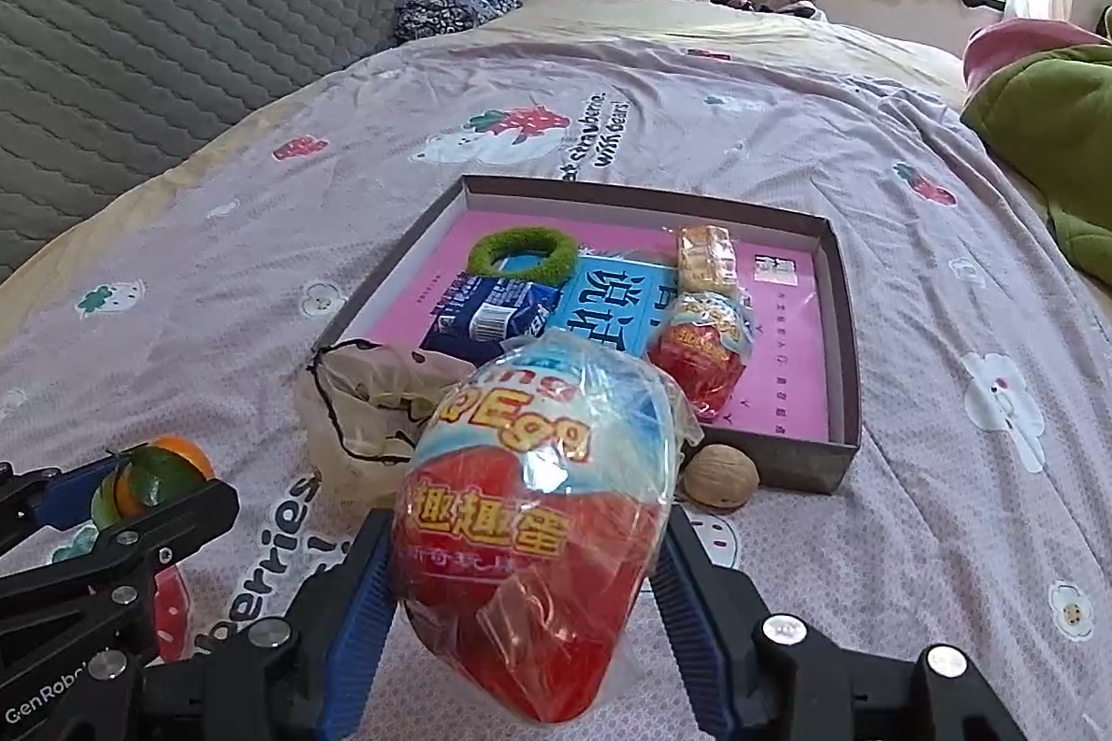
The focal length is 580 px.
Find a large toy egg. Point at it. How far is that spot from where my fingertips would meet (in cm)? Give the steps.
Where the fingertips would meet: at (533, 530), depth ≈ 12.9 cm
Large toy egg: at (535, 533), depth ≈ 8.8 cm
Ahead = object depth - fingertip depth = 8.8 - 12.9 = -4.1 cm
Right of the fingertips ≈ 0.0 cm
Down from the fingertips ≈ -1.1 cm
Straight-line distance = √(ahead² + right² + down²) = √((-4.1)² + 0.0² + (-1.1)²) = 4.2 cm
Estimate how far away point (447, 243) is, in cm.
43.8
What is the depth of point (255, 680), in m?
0.065
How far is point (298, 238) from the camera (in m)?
0.461
